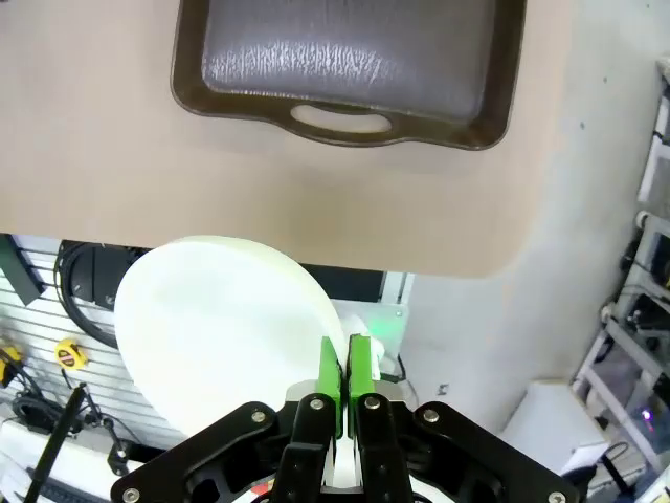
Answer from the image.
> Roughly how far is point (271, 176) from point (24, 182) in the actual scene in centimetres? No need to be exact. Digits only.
28
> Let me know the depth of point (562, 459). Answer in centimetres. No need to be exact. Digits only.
133
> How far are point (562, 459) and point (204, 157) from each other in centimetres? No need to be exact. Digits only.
179
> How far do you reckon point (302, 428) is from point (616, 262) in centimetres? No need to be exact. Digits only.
190
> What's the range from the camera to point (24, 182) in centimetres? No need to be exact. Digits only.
30
